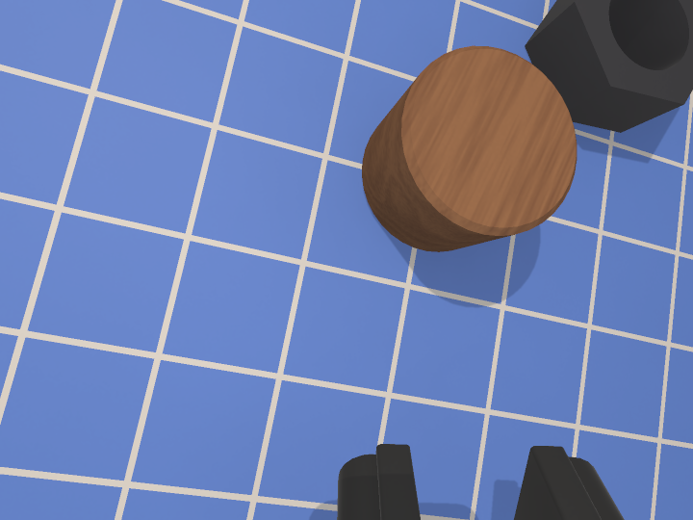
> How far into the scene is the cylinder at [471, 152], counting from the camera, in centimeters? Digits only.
9.1
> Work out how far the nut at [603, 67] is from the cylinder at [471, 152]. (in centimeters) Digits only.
5.1
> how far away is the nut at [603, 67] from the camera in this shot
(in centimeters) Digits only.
11.4
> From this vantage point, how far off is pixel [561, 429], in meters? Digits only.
0.125
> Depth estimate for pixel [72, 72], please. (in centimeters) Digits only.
10.5
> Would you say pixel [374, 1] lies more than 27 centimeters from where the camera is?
No
